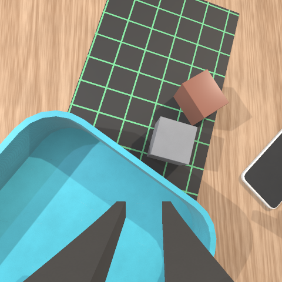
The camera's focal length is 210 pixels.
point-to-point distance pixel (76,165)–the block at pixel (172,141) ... 14.2 centimeters
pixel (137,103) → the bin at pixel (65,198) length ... 17.2 centimeters
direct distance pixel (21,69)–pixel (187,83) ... 24.3 centimeters
